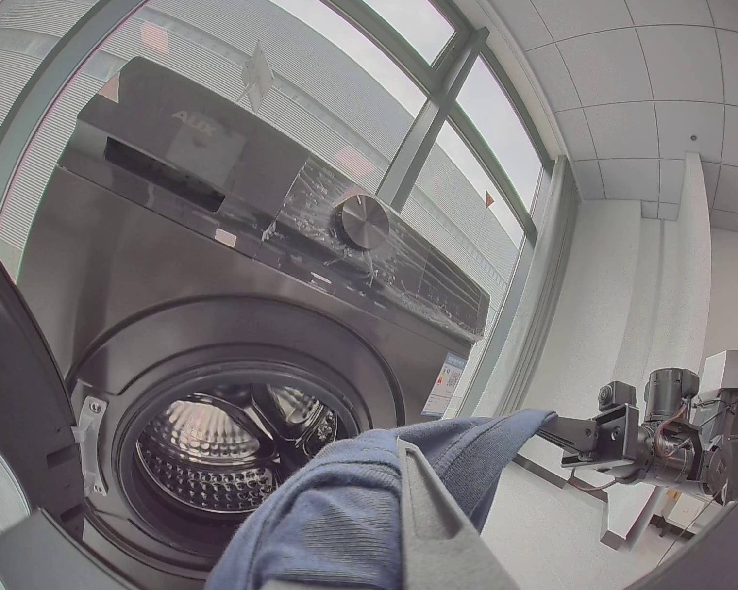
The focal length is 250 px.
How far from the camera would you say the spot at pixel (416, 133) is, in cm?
115.0 centimeters.

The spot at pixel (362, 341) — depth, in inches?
11.6 inches.

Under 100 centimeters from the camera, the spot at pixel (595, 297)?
Nope.

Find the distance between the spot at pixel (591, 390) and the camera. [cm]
158.6 centimeters.

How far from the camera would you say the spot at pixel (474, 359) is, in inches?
74.1 inches.

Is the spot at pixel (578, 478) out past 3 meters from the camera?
Nope.

